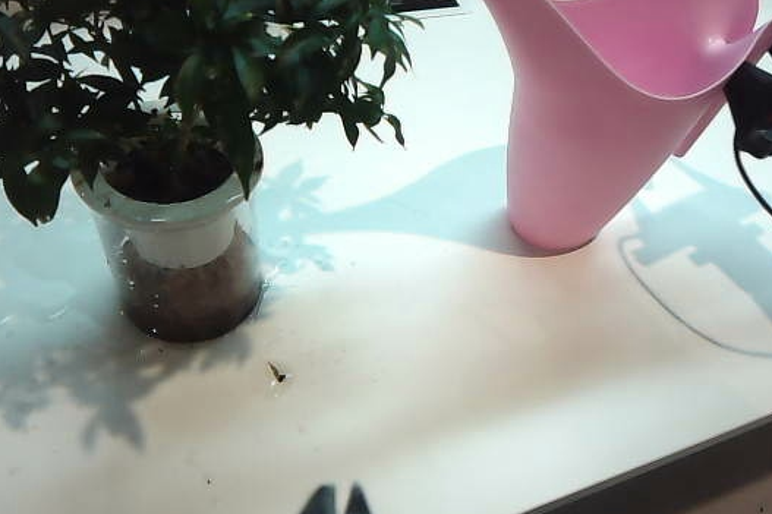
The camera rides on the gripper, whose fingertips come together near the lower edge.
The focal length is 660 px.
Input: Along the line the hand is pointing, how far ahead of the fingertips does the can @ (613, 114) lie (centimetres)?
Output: 34.8
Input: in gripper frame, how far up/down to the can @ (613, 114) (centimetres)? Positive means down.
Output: 5.3
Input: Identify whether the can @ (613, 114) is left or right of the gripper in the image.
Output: right
